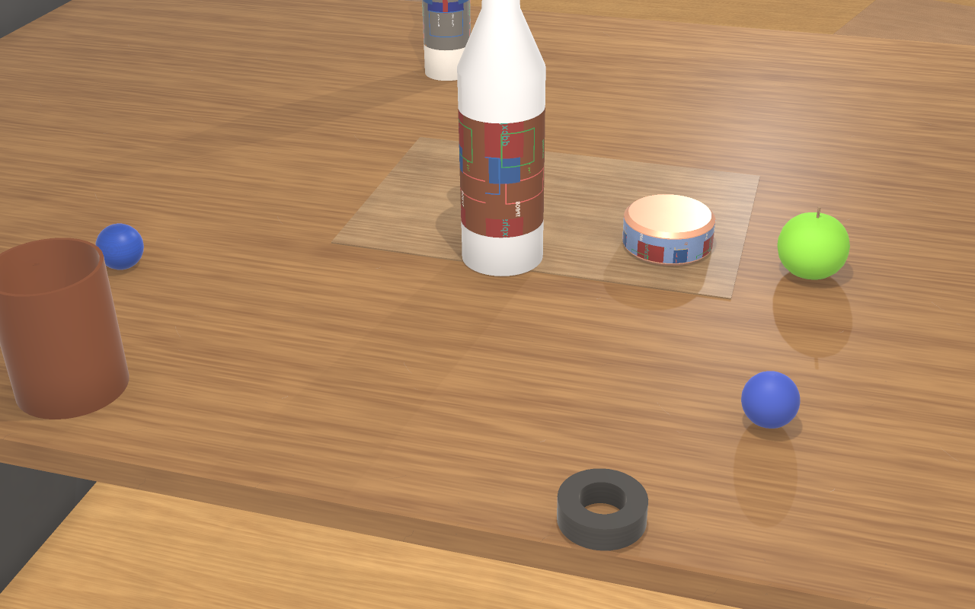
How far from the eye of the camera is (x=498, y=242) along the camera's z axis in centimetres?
105.0

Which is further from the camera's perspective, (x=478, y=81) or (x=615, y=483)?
(x=478, y=81)

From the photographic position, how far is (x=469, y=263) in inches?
42.45

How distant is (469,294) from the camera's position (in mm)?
1044

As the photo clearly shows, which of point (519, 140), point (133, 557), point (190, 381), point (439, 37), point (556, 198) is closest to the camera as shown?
point (190, 381)

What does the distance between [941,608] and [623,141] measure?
2.338 feet

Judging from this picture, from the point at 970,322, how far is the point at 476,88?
0.464 m

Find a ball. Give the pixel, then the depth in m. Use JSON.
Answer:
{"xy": [120, 246], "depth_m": 1.062}

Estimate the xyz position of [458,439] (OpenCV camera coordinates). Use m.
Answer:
(-0.022, 0.101, 0.870)

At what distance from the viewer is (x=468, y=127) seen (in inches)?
39.52

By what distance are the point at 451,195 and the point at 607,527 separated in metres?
0.528

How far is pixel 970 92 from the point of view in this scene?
56.29 inches

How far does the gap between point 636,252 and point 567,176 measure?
0.616 feet

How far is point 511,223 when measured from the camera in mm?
1040

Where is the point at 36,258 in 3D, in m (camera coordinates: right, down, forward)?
(-0.352, -0.036, 0.912)

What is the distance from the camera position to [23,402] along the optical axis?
2.945 feet

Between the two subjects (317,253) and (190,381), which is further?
(317,253)

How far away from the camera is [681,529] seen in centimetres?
78.6
